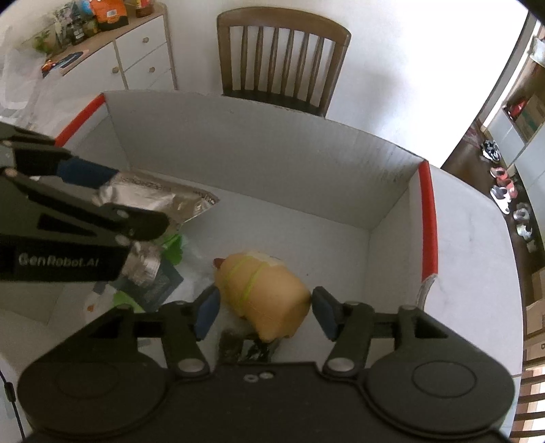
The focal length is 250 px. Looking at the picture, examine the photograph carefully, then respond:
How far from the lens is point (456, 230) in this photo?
0.25m

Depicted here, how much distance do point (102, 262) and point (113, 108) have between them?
18.4cm

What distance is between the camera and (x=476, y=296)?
0.692 feet

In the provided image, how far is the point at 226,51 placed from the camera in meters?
0.74

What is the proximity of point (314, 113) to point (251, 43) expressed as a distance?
0.36m

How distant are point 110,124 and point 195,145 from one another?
9.6cm

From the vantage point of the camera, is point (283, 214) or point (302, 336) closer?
point (302, 336)

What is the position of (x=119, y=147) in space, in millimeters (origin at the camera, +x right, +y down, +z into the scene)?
(-156, -90, 226)

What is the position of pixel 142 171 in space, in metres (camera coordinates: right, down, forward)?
(-0.142, -0.070, 0.258)

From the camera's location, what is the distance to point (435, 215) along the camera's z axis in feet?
0.41

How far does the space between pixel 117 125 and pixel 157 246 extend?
144 mm

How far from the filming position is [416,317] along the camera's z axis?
0.252 ft

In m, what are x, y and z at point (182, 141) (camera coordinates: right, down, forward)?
(-0.075, -0.080, 0.206)

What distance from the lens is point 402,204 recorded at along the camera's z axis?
0.17 metres

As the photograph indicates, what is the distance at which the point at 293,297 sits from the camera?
0.423 ft

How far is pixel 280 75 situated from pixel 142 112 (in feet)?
2.72

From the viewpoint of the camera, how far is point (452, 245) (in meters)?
0.24

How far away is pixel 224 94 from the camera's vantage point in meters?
0.89

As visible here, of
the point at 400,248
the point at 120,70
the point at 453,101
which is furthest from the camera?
the point at 453,101

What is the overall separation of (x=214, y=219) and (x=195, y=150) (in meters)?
0.07

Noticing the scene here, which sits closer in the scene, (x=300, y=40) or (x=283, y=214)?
(x=283, y=214)

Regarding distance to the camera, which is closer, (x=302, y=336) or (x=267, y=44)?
(x=302, y=336)

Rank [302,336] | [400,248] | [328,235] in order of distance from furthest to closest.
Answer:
[328,235]
[302,336]
[400,248]
